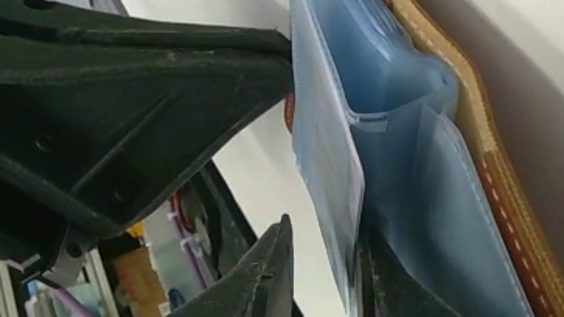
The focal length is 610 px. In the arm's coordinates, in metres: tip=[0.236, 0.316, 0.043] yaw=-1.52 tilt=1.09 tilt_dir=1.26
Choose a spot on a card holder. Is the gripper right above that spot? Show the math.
Card holder: pixel (381, 151)
Spot straight below the gripper: (340, 230)
Error right in the image ≈ 0.015 m
Error up in the image ≈ 0.030 m
Image right, in the arm's axes = (cos(yaw), sin(yaw)) = (cos(-1.52), sin(-1.52)) = (0.051, -0.999)
Image up, in the arm's axes = (-sin(yaw), cos(yaw)) = (0.999, 0.051)
Move = error right * image right + error up * image up = 0.015 * (0.051, -0.999) + 0.030 * (0.999, 0.051) = (0.031, -0.013) m
New position = tip + move = (0.236, 0.316) + (0.031, -0.013) = (0.267, 0.303) m
Length of the move = sqrt(0.031^2 + (-0.013)^2) = 0.034 m
Lined up (within 0.02 m)? 0.034 >= 0.02, so no
